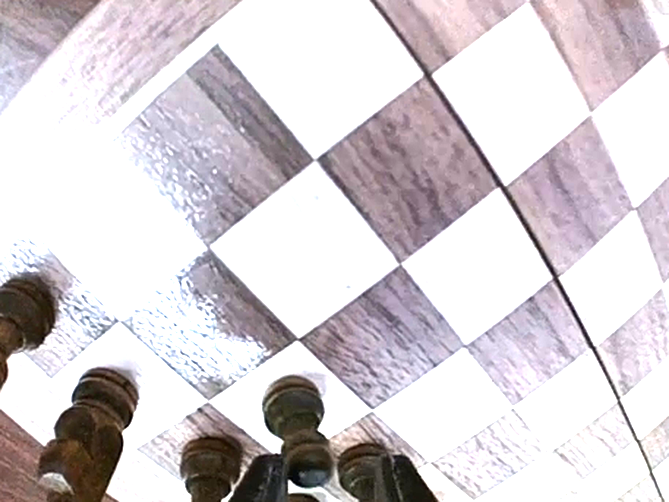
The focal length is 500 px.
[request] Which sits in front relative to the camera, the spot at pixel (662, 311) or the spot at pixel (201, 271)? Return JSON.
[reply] {"value": "spot at pixel (201, 271)"}
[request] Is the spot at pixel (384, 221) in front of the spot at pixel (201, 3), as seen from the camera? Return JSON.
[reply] {"value": false}
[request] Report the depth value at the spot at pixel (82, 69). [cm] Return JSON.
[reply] {"value_cm": 8.6}
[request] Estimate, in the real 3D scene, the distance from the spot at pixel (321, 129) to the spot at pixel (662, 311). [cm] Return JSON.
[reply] {"value_cm": 11.7}
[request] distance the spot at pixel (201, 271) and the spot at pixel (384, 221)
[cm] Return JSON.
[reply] {"value_cm": 4.1}
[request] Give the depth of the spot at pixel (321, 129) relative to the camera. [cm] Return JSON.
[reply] {"value_cm": 9.7}
